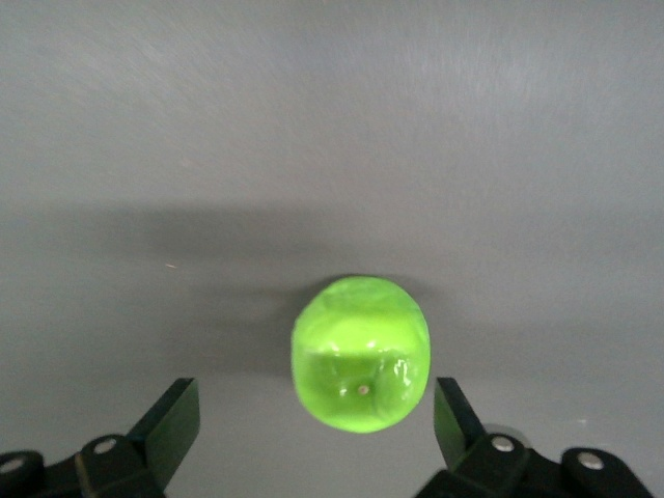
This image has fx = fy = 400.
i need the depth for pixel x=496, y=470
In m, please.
0.094 meters
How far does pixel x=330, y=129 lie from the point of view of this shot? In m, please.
0.221 meters
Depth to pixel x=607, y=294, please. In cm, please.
24.5 centimeters
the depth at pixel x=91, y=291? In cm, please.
24.8 centimeters
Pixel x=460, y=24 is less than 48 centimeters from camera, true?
yep
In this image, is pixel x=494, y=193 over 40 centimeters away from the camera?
nope
